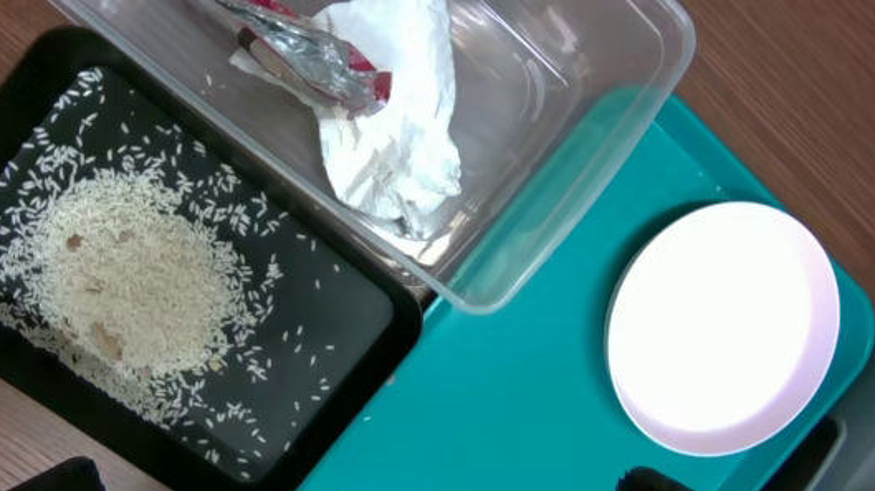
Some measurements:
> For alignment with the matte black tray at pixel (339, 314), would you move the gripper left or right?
Left
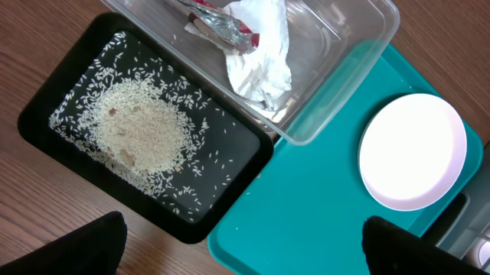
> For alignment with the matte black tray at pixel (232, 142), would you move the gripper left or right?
Left
